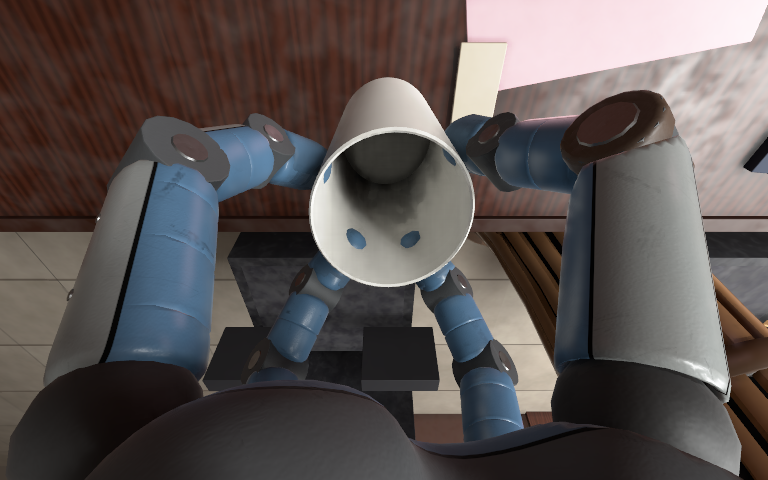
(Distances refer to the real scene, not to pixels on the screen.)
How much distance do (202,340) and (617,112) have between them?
3.90 inches

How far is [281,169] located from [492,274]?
1.775m

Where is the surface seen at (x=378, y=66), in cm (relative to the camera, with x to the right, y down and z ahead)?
(-0.7, -23.3, 45.6)

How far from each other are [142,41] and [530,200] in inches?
24.24

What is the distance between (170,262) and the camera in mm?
63

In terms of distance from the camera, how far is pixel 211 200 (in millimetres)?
82

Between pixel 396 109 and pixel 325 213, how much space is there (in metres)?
0.054

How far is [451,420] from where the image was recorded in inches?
109.29

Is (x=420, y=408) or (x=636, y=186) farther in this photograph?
(x=420, y=408)

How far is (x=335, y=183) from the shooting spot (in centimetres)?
17.6

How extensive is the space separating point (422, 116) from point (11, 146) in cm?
71.9

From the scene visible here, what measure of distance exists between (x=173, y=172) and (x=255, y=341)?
1.073 metres

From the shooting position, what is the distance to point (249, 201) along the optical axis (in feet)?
1.942

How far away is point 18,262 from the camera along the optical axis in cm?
171.8

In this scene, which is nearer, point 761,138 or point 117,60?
point 117,60

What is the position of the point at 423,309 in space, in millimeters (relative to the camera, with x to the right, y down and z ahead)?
(228, 401, 1963)

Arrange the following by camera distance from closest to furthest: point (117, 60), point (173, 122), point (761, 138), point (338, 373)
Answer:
point (173, 122) → point (117, 60) → point (761, 138) → point (338, 373)

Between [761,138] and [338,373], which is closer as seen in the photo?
[761,138]

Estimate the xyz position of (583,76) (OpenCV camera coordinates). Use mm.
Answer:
(273, -224, 465)

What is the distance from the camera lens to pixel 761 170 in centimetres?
53.7

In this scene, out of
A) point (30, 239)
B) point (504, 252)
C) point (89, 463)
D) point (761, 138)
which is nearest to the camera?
point (89, 463)

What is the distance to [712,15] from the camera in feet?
1.373

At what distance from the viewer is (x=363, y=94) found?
0.167 m
